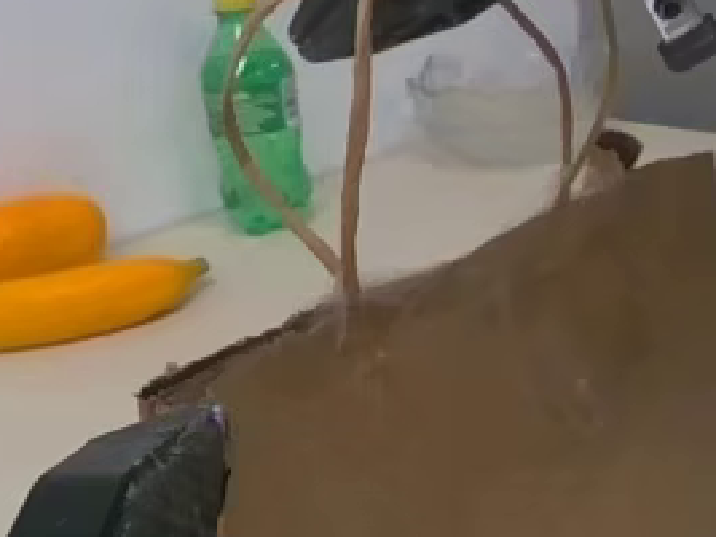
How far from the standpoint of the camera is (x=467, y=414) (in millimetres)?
253

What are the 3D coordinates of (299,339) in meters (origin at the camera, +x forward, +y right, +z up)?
(0.221, -0.012, -0.015)

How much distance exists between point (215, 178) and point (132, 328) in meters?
0.210

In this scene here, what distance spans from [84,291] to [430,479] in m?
0.399

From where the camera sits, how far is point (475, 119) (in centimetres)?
78.3

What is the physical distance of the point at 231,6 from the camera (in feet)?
2.290

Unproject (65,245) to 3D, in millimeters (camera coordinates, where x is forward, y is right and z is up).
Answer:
(680, -183, 14)

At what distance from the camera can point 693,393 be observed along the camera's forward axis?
12.72 inches

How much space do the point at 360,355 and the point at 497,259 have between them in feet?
0.166

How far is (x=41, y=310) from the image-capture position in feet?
1.969

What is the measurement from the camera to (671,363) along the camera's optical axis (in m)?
0.315

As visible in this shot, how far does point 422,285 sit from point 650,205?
0.315 ft

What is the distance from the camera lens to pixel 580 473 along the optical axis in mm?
284

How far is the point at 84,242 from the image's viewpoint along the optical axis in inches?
27.16
